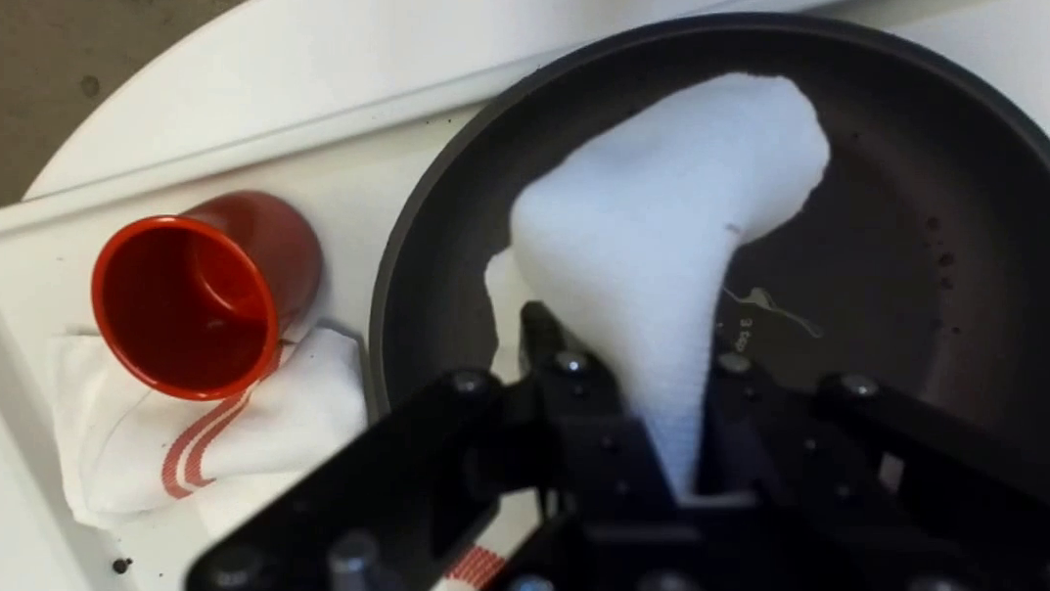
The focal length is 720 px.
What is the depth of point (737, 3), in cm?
31.6
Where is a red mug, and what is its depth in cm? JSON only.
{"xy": [205, 275], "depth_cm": 40.6}
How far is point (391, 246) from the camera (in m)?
0.33
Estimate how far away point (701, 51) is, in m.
0.30
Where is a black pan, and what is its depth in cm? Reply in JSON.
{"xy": [919, 285], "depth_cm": 34.7}
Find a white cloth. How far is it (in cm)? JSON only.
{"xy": [149, 444], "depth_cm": 40.0}
